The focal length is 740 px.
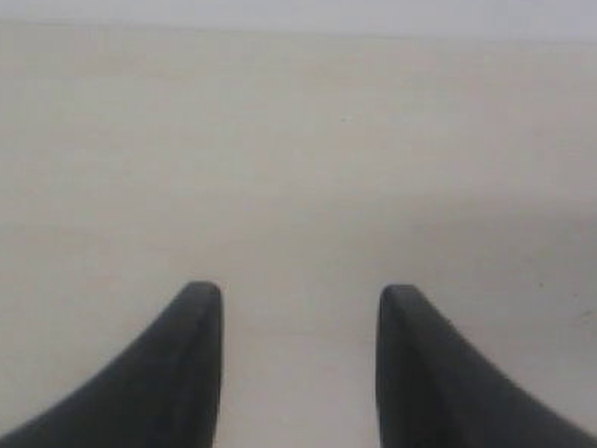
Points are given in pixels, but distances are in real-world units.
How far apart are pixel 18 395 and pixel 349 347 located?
0.151m

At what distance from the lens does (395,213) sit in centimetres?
45.5

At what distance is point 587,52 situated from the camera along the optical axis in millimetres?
667

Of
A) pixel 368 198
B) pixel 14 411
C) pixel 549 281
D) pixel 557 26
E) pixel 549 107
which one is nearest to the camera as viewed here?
pixel 14 411

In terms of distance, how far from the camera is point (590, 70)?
2.079 ft

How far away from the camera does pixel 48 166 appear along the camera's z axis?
0.483 meters

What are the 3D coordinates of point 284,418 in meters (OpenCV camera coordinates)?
(-0.006, 0.085, 0.335)

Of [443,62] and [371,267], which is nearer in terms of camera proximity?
[371,267]

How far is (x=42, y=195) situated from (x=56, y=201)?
0.011 m

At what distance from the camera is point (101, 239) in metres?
0.427

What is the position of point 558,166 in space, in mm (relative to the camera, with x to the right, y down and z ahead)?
(178, -39, 504)

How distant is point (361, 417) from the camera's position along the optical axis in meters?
0.337

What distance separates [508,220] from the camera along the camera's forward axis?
0.450m

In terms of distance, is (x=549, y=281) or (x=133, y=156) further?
(x=133, y=156)

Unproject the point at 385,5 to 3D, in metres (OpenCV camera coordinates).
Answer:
(0.079, -0.198, 0.659)

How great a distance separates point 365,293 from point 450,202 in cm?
10.3

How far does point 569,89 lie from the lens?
0.602 meters

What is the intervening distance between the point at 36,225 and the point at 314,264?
0.162 metres

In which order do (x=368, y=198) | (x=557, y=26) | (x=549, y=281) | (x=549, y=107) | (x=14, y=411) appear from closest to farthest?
(x=14, y=411)
(x=549, y=281)
(x=368, y=198)
(x=549, y=107)
(x=557, y=26)

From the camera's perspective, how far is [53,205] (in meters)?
0.450

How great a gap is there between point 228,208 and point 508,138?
0.219m

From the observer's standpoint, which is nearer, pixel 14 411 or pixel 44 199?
pixel 14 411

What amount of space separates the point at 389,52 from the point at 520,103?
0.132 metres
